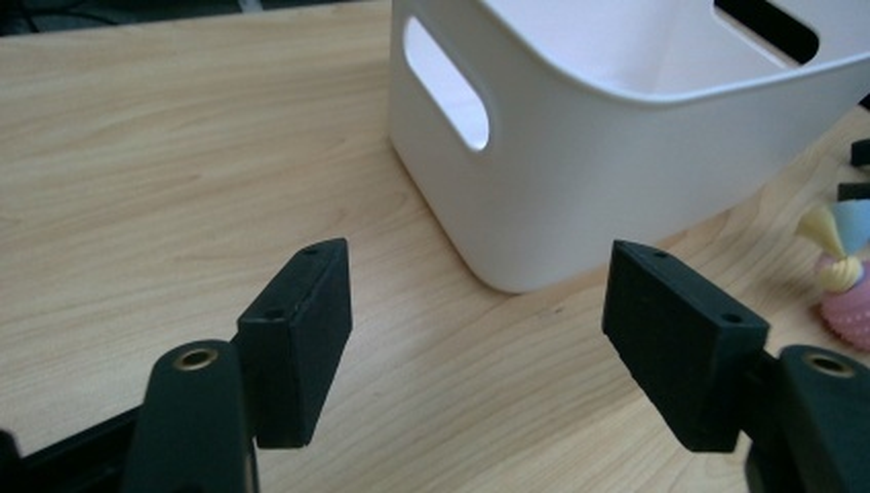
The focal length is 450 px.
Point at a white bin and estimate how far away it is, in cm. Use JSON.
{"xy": [596, 118], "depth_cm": 15.1}
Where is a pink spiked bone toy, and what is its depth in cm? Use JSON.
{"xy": [836, 224], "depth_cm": 26.6}
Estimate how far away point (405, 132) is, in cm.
27.6
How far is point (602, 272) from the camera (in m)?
0.289
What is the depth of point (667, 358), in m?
0.080
